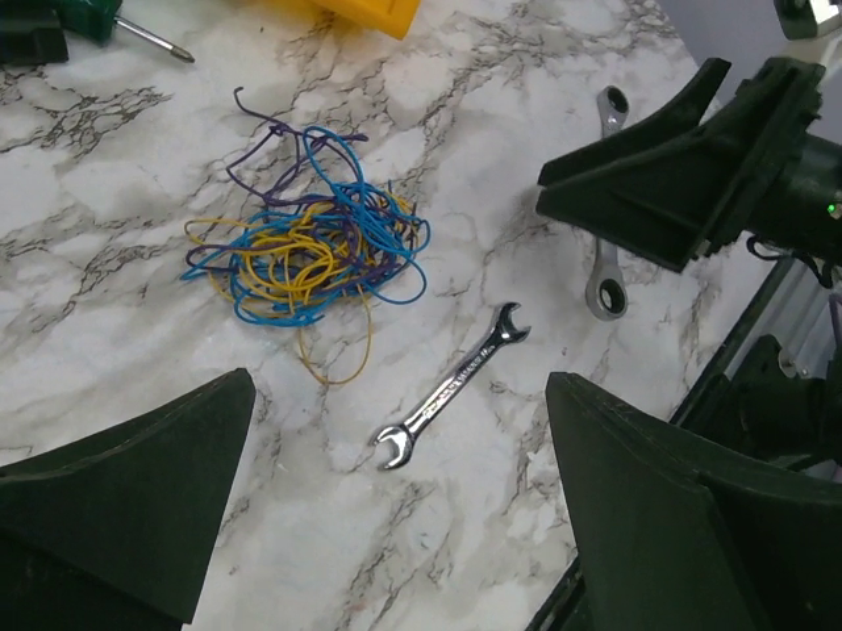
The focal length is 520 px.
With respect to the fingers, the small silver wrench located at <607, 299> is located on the right.
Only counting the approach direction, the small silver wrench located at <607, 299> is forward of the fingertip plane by 7.8in.
